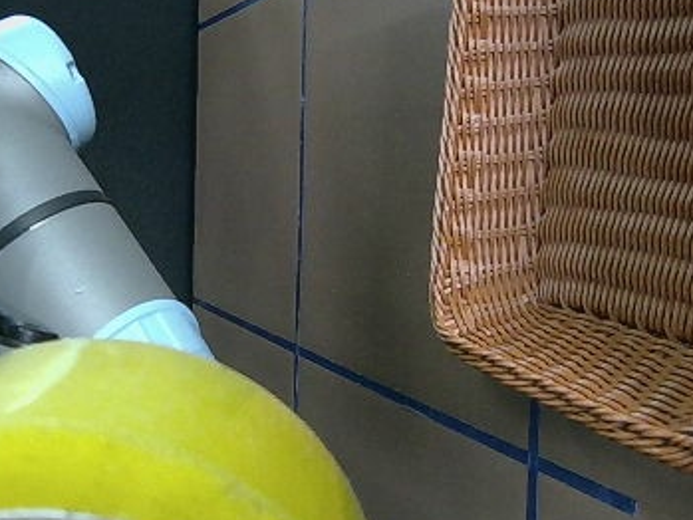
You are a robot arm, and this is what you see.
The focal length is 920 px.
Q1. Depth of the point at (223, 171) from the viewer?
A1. 1.212 meters

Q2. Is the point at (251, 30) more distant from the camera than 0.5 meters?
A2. Yes

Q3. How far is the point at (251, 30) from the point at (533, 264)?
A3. 0.630 meters

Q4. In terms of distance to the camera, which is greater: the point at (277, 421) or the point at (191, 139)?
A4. The point at (191, 139)

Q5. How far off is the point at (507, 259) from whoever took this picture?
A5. 0.600 meters

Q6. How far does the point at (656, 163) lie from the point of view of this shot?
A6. 0.510 meters

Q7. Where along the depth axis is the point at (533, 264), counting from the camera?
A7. 0.599 meters

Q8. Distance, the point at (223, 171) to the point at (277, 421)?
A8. 1.070 meters

